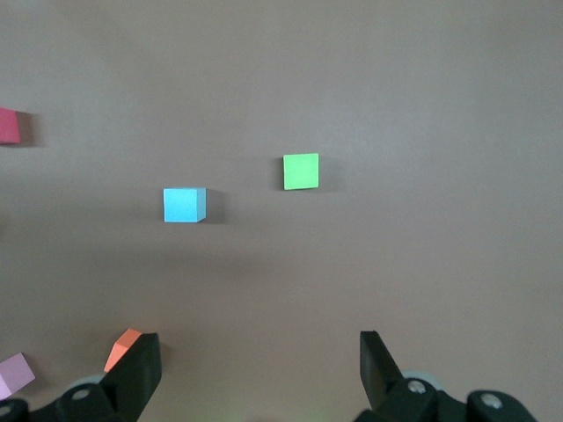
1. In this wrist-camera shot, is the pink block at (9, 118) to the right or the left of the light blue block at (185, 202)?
left
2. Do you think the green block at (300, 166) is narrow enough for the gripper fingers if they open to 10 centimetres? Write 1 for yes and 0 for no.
1
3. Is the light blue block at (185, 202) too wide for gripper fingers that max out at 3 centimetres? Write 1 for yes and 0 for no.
1
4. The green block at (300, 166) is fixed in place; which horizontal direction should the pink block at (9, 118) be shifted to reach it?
right
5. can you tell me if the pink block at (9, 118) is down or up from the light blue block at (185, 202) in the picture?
up
